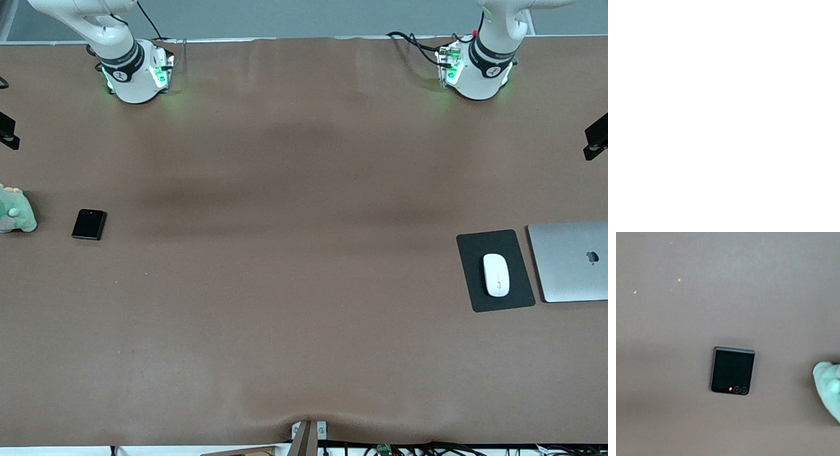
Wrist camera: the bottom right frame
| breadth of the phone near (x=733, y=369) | 0.072 m |
